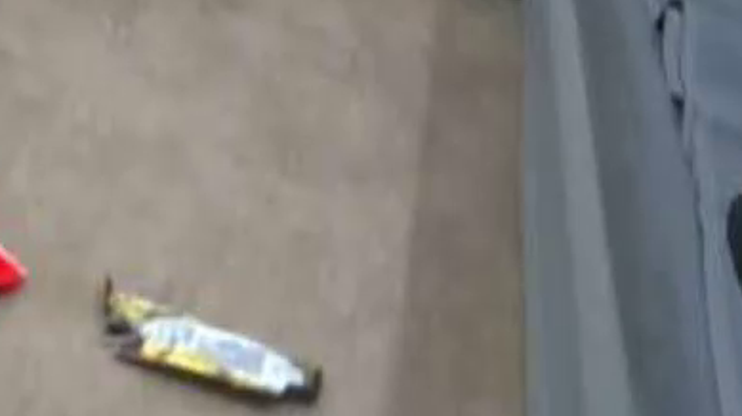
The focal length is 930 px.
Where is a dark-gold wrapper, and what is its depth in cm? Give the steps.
Location: (214, 352)
Opposite edges: (106, 315), (315, 398)
Size in the image = √((315 − 106)² + (398 − 315)²) = 225 px
Physical size ≈ 19.0 cm
Distance = focal length × physical size ÷ size in the image = 930 × 19.0 ÷ 225 = 78.5 cm
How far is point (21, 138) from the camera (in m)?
0.987
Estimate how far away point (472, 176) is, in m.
1.143
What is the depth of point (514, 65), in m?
1.387
